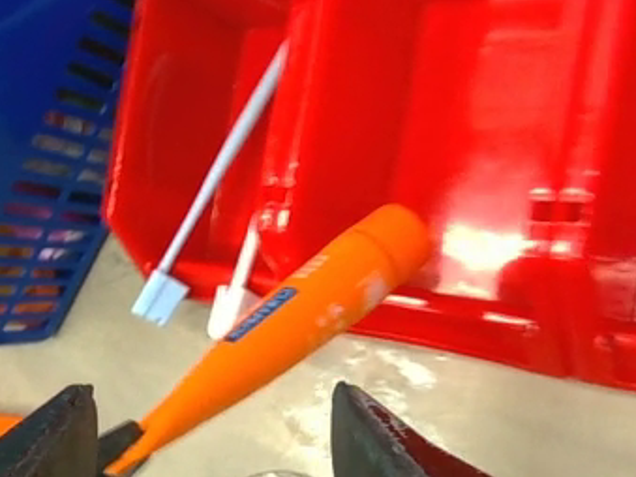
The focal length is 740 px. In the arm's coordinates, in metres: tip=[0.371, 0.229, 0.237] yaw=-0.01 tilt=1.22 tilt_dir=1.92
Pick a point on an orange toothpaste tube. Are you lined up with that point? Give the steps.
Orange toothpaste tube: at (349, 276)
Going straight down, the gripper lands at: (576, 430)
Error right in the picture ≈ -0.038 m
Error up in the picture ≈ 0.052 m
Picture right, in the arm's axes = (cos(yaw), sin(yaw)) = (cos(-0.01), sin(-0.01)) = (1.000, -0.010)
Picture up, in the arm's axes = (-sin(yaw), cos(yaw)) = (0.010, 1.000)
Move = error right × picture right + error up × picture up = -0.038 × (1.000, -0.010) + 0.052 × (0.010, 1.000) = (-0.037, 0.052) m
Goal = tip + move = (0.371, 0.229) + (-0.037, 0.052) = (0.334, 0.281) m
Length of the move = √((-0.037)² + 0.052²) = 0.064 m
Lined up (within 0.02 m)? 0.064 ≥ 0.02, so no
